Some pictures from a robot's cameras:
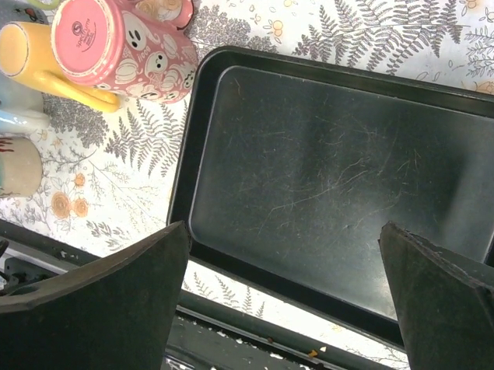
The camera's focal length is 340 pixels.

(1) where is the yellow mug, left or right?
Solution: left
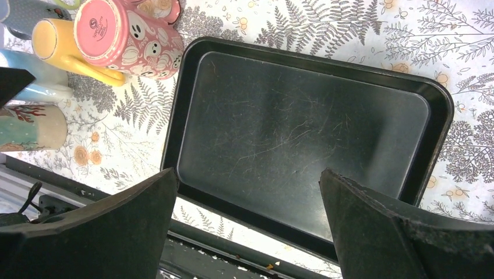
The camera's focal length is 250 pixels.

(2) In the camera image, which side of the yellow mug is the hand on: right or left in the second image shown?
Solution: right
